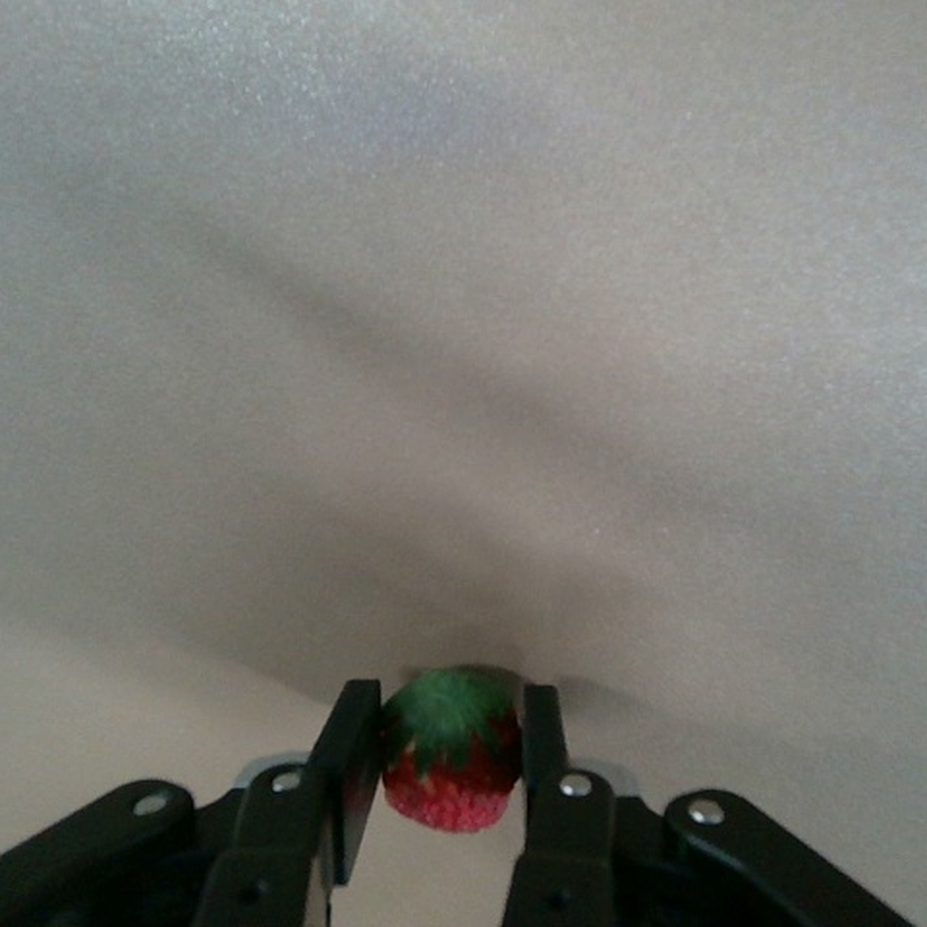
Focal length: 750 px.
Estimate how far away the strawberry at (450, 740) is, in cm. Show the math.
True size ≈ 3.1 cm
Edges: (450, 669), (450, 831)
Size in pixels = 831 - 669 = 162 px
Depth = focal length * true size / size in pixels = 750 * 3.1 / 162 = 14.4 cm
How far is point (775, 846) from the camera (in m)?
0.102
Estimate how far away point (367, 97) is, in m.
0.134
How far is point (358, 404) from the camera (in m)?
0.151
